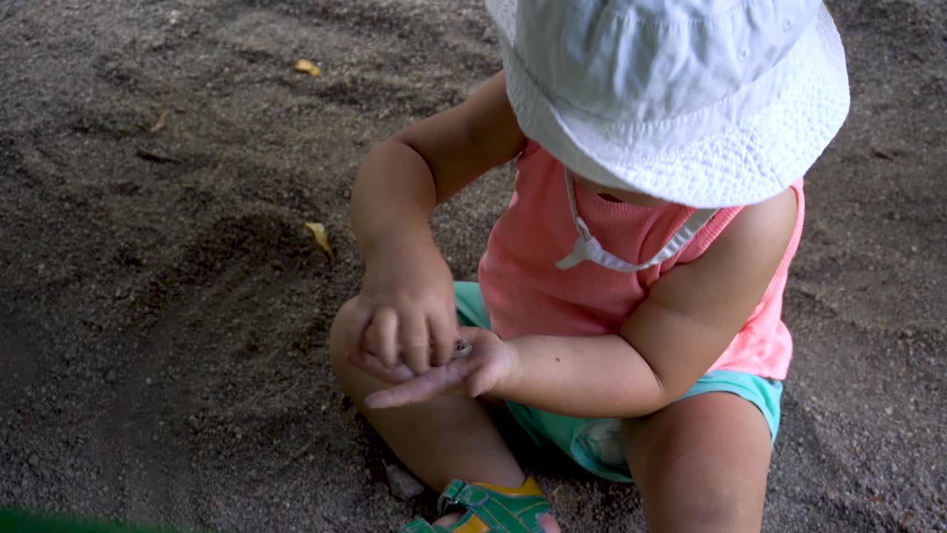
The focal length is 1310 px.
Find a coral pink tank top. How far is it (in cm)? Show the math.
Position in the image: (604, 287)
Opposite edges: (490, 236), (780, 310)
Size in the image = √((780 − 490)² + (310 − 236)²) = 299 px
True size ≈ 22.3 cm
Depth = focal length × true size ÷ size in the image = 1310 × 22.3 ÷ 299 = 97.7 cm
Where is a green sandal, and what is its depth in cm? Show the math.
Position in the image: (487, 509)
Opposite edges: (399, 530), (547, 503)
Size in the image = √((547 − 399)² + (530 − 503)²) = 150 px
True size ≈ 11.1 cm
Depth = focal length × true size ÷ size in the image = 1310 × 11.1 ÷ 150 = 96.9 cm
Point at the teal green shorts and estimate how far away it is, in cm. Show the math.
Position in the image: (607, 432)
Opposite edges: (459, 319), (774, 432)
Size in the image = √((774 − 459)² + (432 − 319)²) = 335 px
True size ≈ 25.5 cm
Depth = focal length × true size ÷ size in the image = 1310 × 25.5 ÷ 335 = 99.7 cm
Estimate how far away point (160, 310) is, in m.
1.114
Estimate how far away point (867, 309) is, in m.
1.133
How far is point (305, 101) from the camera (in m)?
1.342
